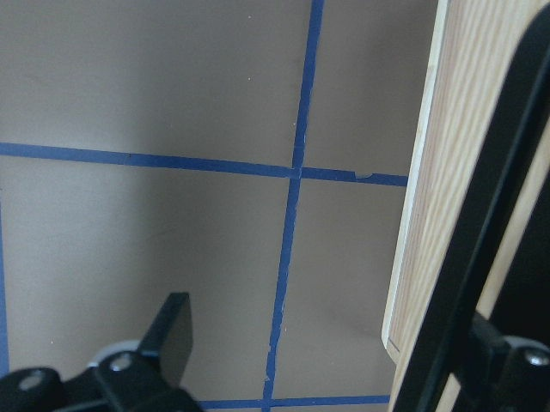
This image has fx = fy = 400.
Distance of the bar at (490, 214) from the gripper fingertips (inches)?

3.1

